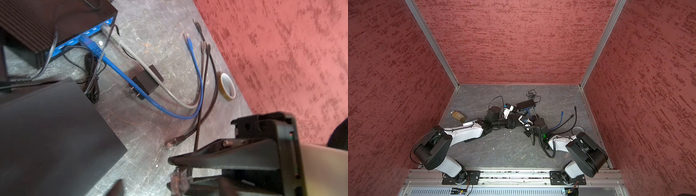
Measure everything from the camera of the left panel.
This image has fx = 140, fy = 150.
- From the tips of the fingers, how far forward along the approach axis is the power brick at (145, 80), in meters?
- Roughly 0.162 m ahead of the tips.
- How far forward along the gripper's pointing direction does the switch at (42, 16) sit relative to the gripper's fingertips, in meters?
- About 0.123 m.
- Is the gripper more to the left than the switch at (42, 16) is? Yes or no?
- no
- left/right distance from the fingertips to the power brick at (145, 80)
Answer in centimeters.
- Roughly 3.8 cm left for the power brick at (145, 80).
